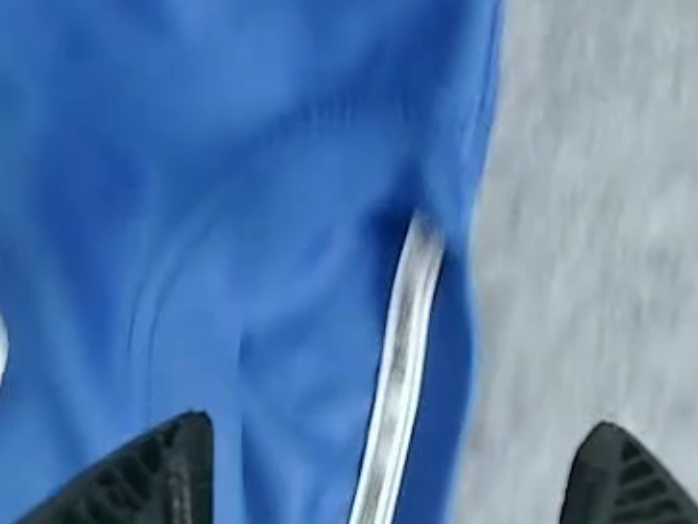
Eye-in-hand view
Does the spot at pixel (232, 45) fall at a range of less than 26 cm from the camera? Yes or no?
yes
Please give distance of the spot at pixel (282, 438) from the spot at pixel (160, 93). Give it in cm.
8.5 cm
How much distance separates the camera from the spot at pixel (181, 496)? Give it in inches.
4.5 in
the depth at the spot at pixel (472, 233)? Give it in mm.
205 mm
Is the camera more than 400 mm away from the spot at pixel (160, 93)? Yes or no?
no
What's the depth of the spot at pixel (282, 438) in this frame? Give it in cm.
20.4 cm
